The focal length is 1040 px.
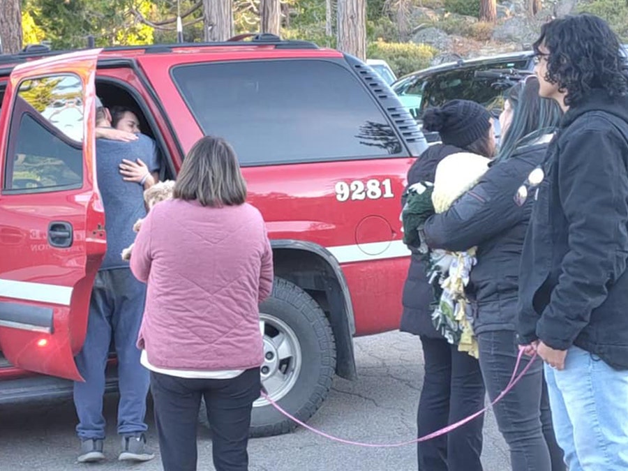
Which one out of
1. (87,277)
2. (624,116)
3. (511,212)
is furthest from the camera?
(87,277)

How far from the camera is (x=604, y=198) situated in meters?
3.08

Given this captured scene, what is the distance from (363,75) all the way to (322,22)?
28.2 m

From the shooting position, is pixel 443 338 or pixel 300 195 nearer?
pixel 443 338

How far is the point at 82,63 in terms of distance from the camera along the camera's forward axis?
477 cm

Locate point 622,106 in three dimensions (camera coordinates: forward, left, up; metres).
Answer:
(3.21, -0.95, 0.40)

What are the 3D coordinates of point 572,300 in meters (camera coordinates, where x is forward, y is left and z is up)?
(3.11, -0.77, -0.19)

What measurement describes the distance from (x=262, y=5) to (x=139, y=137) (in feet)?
50.1

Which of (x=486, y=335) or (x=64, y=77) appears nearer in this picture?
(x=486, y=335)

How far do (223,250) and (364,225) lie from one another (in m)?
1.85

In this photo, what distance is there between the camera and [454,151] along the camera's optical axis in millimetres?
4201

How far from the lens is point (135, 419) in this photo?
5215 millimetres

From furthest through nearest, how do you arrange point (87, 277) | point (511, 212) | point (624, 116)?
point (87, 277) > point (511, 212) > point (624, 116)

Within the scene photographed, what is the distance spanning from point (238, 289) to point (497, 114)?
7034mm

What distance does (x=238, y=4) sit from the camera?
30.4m

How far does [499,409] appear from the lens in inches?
152

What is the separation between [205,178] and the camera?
3.82 metres

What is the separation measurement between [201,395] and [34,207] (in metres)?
1.55

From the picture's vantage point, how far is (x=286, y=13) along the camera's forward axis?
35.1 metres

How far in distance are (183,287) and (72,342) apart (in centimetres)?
133

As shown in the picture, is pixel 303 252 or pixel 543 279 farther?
pixel 303 252

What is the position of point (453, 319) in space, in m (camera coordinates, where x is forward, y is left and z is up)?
(4.02, -0.54, -0.32)

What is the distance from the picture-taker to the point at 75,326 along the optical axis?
487 centimetres
